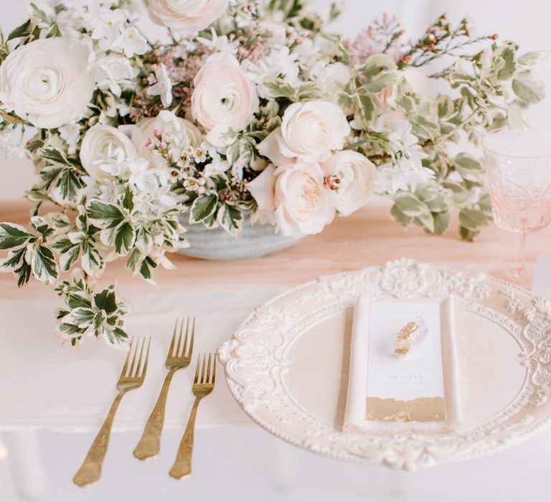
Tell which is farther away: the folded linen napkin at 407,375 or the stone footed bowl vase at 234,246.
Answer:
the stone footed bowl vase
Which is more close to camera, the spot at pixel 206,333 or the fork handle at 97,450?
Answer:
the fork handle at 97,450
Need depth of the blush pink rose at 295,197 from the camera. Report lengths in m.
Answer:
1.33 m
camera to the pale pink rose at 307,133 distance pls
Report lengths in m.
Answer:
1.30 m
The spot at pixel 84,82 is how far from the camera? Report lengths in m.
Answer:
1.31 m
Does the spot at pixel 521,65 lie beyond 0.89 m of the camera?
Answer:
yep
